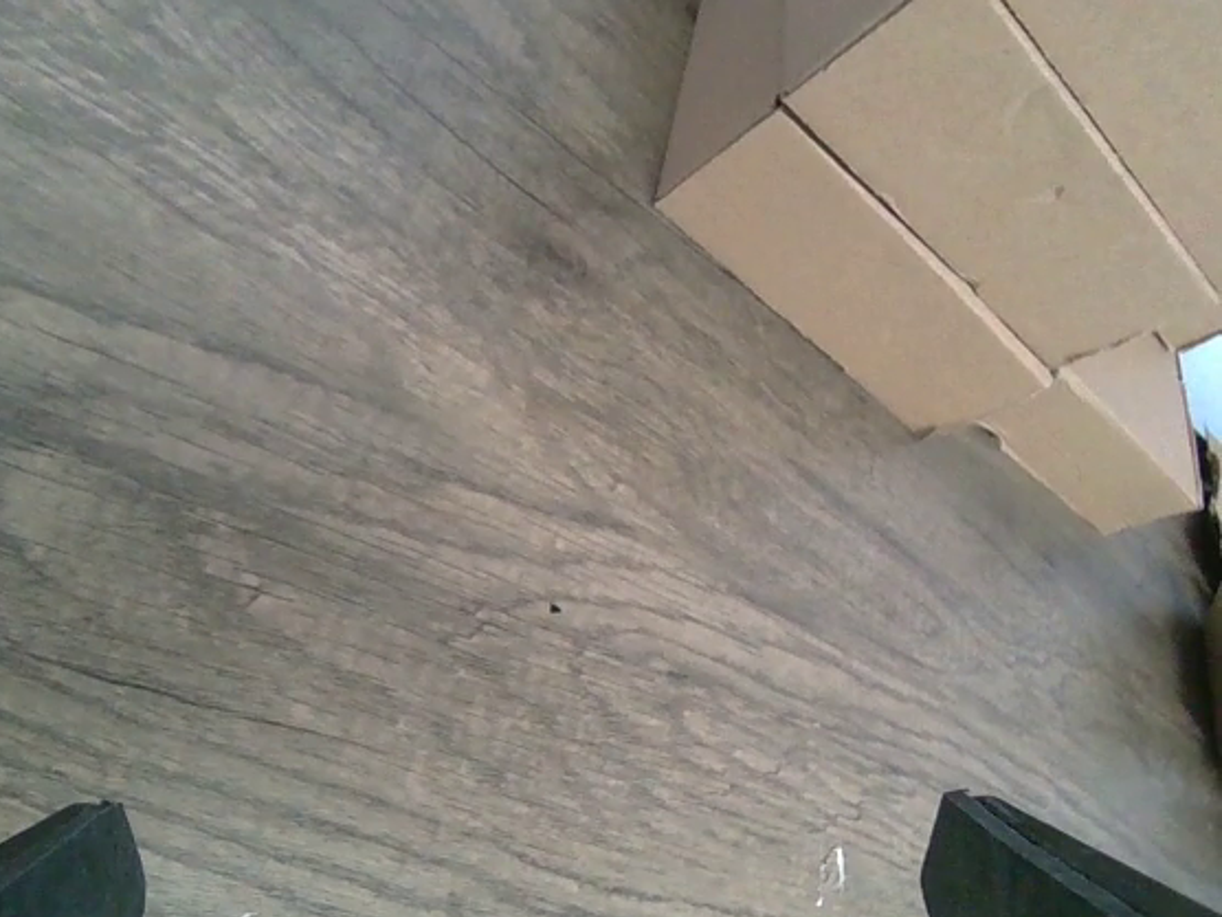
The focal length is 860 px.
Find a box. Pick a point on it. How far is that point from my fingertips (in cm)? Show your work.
Where the fingertips would meet: at (533, 849), depth ≈ 9.5 cm
Box: at (897, 170), depth ≈ 29.2 cm
Forward = object depth − fingertip depth = 29.2 − 9.5 = 19.7 cm
Right of the fingertips ≈ 12.6 cm
Down from the fingertips ≈ -15.9 cm
Total distance = √(forward² + right² + down²) = √(19.7² + 12.6² + (-15.9)²) = 28.3 cm
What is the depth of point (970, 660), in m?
0.383
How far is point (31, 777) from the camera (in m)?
0.163
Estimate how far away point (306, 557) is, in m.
0.208
